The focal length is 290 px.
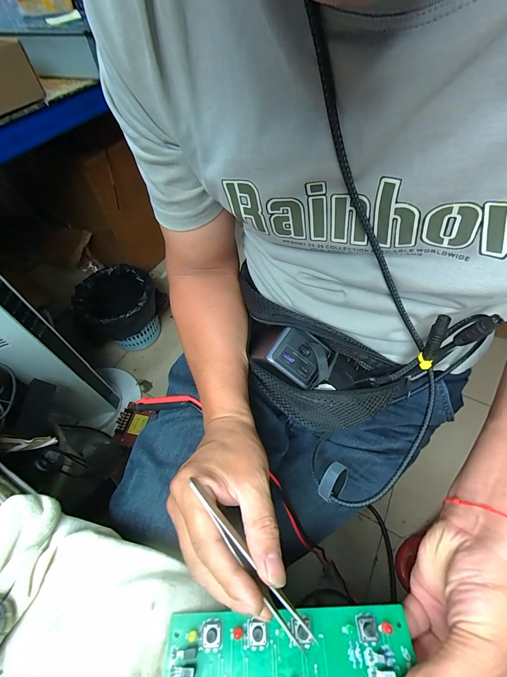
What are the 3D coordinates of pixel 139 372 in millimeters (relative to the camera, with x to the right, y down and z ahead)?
(-393, 116, 1010)

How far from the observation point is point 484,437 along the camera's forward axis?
0.242 m

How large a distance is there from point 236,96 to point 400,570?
3.085 ft

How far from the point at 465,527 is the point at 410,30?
0.290 m

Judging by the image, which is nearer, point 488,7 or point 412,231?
point 488,7

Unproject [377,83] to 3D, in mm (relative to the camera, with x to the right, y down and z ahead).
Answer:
(58, -119, 137)

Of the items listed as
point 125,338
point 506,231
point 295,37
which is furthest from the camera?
point 125,338

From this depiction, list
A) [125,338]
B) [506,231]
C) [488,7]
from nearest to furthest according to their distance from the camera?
[488,7], [506,231], [125,338]

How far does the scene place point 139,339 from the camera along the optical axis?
1014 mm

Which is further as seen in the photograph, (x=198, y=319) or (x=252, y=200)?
(x=198, y=319)

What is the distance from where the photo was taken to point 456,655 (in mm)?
169

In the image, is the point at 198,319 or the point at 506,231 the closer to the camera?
the point at 506,231

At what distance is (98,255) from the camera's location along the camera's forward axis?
1.230 meters

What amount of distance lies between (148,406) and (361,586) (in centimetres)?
71.4

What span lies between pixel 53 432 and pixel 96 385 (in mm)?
161

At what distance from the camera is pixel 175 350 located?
109.7 centimetres

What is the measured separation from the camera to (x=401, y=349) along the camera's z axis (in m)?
0.283

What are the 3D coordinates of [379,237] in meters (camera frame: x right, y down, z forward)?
(0.088, -0.070, 0.205)

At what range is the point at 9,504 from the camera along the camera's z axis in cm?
23.2

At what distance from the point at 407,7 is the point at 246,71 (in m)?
0.084

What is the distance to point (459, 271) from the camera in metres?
0.193

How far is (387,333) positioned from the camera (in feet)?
0.859

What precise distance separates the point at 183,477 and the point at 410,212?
0.232 m
